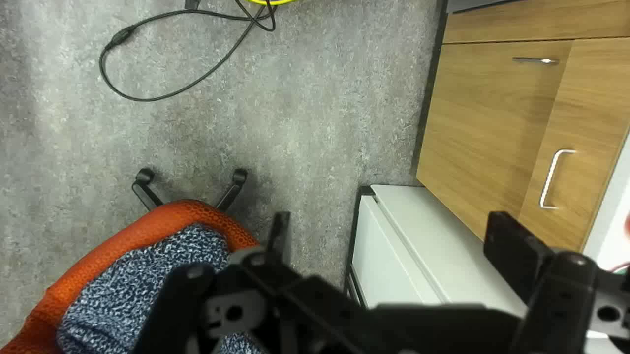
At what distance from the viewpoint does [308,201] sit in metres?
1.447

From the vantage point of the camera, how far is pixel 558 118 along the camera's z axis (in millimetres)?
628

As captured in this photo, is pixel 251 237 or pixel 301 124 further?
pixel 301 124

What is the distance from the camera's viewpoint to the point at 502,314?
0.094 m

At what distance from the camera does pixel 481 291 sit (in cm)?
79.9

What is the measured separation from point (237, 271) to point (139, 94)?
4.412 feet

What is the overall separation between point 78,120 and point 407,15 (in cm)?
122.1

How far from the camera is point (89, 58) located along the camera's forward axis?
121.9 centimetres

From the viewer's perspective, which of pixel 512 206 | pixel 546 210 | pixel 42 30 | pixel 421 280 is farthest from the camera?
pixel 42 30

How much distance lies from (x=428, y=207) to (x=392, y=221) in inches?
7.08

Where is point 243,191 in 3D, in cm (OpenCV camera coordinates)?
(-28.5, 5.7, 142.4)

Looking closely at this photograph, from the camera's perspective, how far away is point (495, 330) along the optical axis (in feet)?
0.287

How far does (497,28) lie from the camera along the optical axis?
0.855m

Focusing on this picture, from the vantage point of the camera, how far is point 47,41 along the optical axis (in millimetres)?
1189

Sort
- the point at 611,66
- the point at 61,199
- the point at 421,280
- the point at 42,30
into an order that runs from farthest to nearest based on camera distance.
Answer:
the point at 61,199 → the point at 42,30 → the point at 421,280 → the point at 611,66

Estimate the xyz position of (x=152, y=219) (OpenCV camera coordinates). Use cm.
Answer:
(-40.7, 10.5, 90.0)

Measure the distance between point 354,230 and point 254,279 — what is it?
1.419 m

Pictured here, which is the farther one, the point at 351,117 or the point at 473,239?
the point at 351,117

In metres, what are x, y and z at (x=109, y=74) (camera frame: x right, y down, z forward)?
(-0.713, -0.355, 1.243)

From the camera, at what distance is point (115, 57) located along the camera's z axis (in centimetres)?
122.3

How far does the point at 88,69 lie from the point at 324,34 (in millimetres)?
816

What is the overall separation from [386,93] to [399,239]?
57.2 cm
